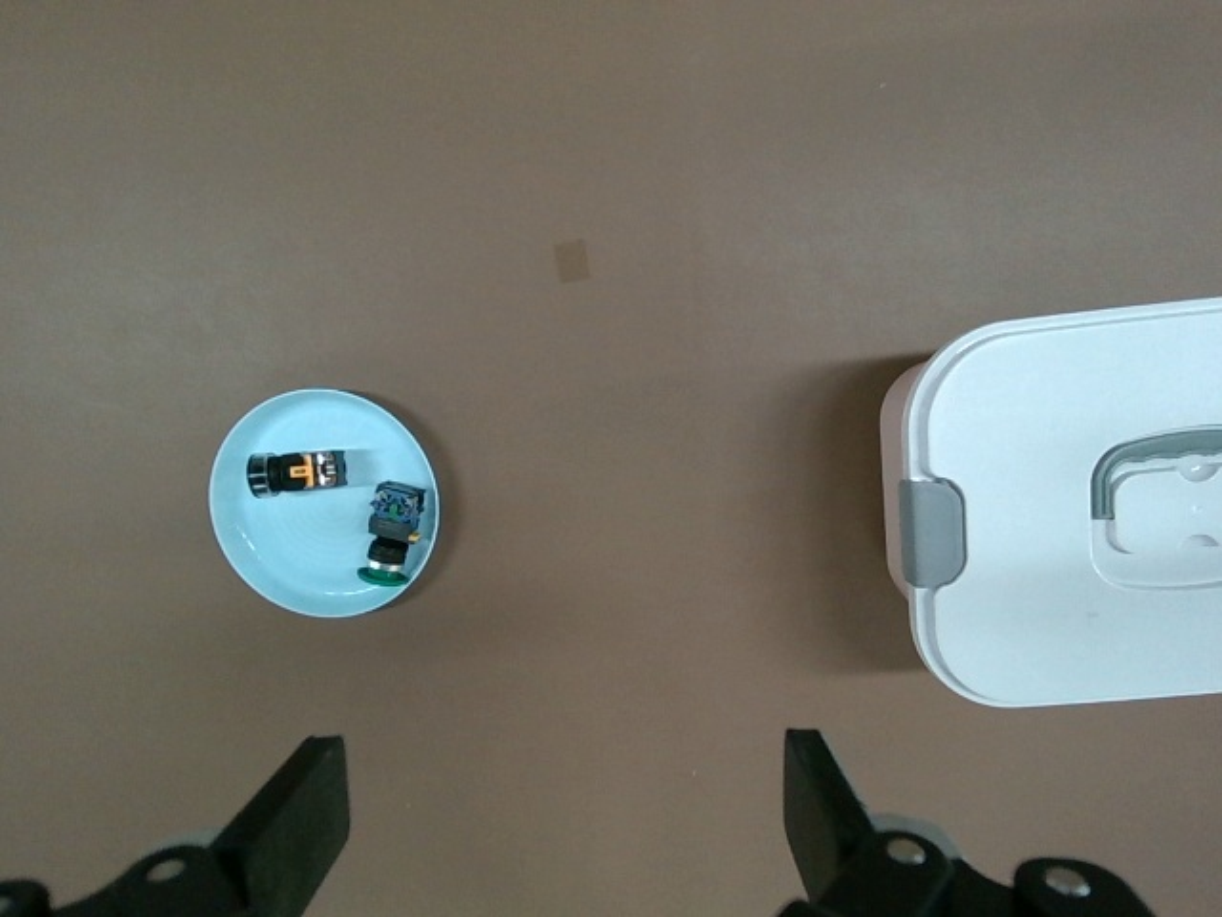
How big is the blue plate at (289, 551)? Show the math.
Physical span ≈ 18.4 cm
Edges: (209, 504), (440, 504)
Span in the image = 440 − 209 = 231 px
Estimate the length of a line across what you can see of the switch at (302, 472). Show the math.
Physical span ≈ 7.1 cm
Edges: (248, 476), (344, 469)
Span in the image = √((344 − 248)² + (476 − 469)²) = 96 px
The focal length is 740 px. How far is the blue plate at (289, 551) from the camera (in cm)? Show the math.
Distance from the camera = focal length × physical span ÷ span in the image = 740 × 18.4 ÷ 231 = 58.9 cm
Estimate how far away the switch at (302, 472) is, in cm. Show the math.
Distance from the camera = focal length × physical span ÷ span in the image = 740 × 7.1 ÷ 96 = 54.7 cm
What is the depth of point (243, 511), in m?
0.60
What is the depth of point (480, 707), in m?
0.62
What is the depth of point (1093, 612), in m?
0.44
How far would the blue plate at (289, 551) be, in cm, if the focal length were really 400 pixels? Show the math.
Distance from the camera = focal length × physical span ÷ span in the image = 400 × 18.4 ÷ 231 = 31.9 cm
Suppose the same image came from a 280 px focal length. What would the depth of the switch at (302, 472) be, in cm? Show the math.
Distance from the camera = focal length × physical span ÷ span in the image = 280 × 7.1 ÷ 96 = 20.7 cm
